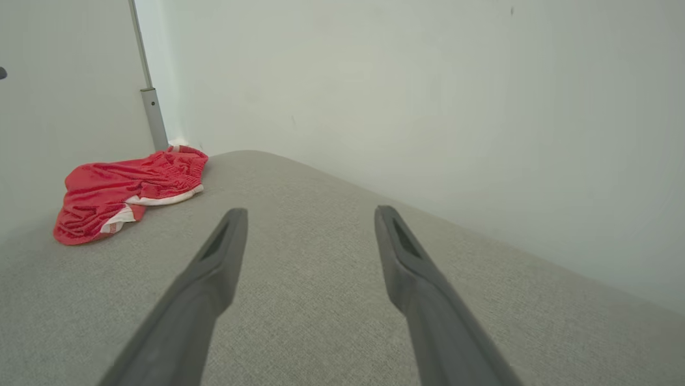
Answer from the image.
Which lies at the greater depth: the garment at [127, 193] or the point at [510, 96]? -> The point at [510, 96]
